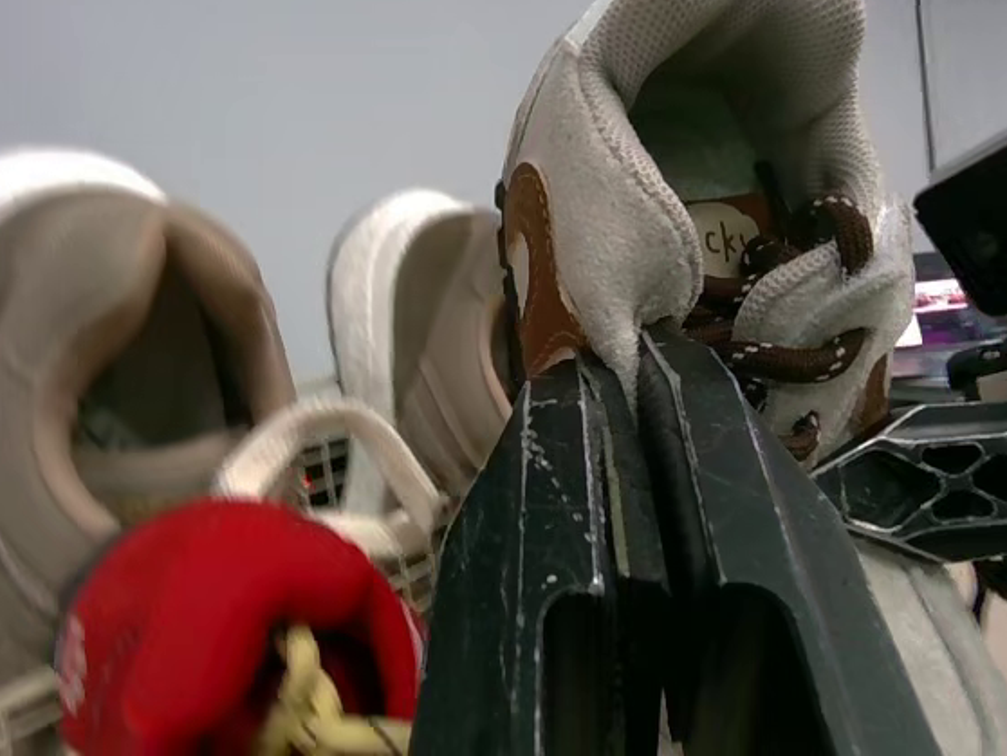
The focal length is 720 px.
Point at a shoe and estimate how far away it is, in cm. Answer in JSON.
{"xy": [231, 630], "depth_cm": 12.9}
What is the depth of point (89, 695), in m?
0.13
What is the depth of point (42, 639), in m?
0.16
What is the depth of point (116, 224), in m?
0.18
